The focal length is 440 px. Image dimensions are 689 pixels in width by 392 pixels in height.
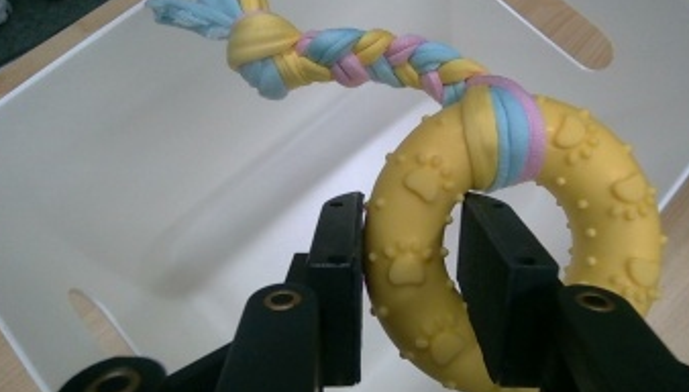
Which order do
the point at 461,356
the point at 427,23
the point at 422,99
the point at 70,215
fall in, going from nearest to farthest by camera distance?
the point at 461,356
the point at 70,215
the point at 427,23
the point at 422,99

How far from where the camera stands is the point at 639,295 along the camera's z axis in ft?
0.277

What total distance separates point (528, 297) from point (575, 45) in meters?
0.330

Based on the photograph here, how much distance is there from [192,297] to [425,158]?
22.5cm

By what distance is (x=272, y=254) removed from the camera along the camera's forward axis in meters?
0.282

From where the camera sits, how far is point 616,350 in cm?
5.7

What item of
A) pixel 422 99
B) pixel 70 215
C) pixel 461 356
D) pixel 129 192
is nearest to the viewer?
pixel 461 356

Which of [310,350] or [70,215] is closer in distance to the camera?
[310,350]

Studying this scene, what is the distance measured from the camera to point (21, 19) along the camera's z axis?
43.26 inches

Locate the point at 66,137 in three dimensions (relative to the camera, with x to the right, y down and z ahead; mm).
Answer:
(-109, -23, 179)

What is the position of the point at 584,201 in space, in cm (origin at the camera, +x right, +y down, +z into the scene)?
(5.0, 0.1, 8.9)

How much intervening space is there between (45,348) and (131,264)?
4.75 inches

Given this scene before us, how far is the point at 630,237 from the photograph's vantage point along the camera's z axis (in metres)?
0.086

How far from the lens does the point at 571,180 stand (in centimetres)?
8.9

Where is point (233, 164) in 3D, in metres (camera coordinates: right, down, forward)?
(-0.069, -0.020, 0.281)

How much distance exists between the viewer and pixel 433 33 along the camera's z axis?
28.5 centimetres

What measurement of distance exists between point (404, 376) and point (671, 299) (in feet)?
0.598

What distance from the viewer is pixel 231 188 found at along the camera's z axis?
28.9 centimetres

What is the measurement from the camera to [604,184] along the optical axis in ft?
0.285

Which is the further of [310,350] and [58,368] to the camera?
[58,368]

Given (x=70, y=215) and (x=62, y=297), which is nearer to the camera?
(x=62, y=297)

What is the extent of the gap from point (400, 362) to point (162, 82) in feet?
0.649
